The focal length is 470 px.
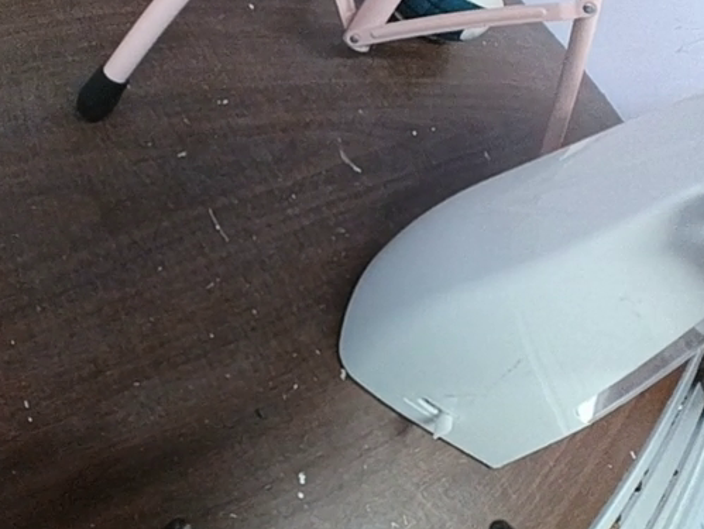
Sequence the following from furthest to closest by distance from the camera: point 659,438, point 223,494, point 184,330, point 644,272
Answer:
point 659,438 → point 184,330 → point 223,494 → point 644,272

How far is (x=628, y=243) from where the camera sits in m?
0.136

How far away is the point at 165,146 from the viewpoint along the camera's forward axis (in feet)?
0.722

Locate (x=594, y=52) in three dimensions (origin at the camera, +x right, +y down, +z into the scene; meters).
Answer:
(0.389, -0.345, 0.650)

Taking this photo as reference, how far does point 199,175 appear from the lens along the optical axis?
8.71 inches

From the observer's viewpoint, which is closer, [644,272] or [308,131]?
[644,272]

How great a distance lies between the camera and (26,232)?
0.168 metres

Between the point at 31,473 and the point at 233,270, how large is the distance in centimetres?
12.0

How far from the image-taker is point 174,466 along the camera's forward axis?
0.156 metres

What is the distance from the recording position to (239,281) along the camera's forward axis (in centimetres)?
20.5

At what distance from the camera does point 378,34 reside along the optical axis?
10.86 inches

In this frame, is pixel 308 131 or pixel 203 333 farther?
pixel 308 131

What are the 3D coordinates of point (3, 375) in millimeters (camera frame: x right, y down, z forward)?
(-129, 39, 140)

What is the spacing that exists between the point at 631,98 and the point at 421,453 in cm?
67.6

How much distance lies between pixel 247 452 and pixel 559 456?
0.182 meters

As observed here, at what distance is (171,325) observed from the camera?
18.1 centimetres

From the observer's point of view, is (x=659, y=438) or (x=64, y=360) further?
(x=659, y=438)

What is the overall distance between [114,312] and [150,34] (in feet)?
0.405

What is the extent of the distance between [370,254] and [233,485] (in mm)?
134

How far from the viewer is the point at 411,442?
20.6cm

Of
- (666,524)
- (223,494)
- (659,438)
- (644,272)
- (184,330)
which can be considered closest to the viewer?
(644,272)

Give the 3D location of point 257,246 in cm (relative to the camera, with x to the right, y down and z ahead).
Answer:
(-4.4, -0.9, 21.7)

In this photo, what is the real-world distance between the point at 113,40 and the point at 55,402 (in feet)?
0.684
